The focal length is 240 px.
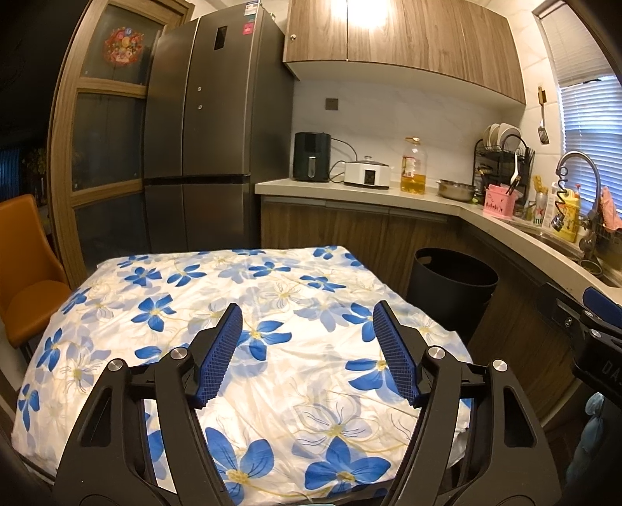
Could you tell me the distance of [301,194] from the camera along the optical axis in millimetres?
1074

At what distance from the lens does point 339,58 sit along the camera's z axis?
0.985 metres

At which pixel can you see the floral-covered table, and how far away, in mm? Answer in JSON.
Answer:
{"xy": [218, 296], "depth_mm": 431}

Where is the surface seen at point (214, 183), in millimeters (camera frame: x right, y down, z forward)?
(-433, -300, 1010)

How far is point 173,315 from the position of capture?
35.3cm

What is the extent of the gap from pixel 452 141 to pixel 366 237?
1.013 metres

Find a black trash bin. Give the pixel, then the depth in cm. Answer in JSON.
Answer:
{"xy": [451, 286], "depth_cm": 39.5}

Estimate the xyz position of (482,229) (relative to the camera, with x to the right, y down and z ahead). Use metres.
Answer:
(0.628, -0.066, 0.688)

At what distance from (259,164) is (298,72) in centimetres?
74.0

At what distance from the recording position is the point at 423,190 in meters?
1.258

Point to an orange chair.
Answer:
(23, 265)

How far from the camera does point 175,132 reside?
96.6 centimetres

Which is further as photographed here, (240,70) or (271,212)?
(271,212)

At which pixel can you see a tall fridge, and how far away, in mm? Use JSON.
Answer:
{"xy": [214, 156], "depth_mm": 967}

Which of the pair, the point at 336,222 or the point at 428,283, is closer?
the point at 428,283

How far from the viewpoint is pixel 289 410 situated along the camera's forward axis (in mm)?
232

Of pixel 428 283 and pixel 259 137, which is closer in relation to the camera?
pixel 428 283

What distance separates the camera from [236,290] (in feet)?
1.507

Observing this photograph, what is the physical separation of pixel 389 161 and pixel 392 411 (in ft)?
4.925

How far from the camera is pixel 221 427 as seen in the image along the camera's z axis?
0.620ft

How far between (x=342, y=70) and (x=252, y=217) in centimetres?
104.1
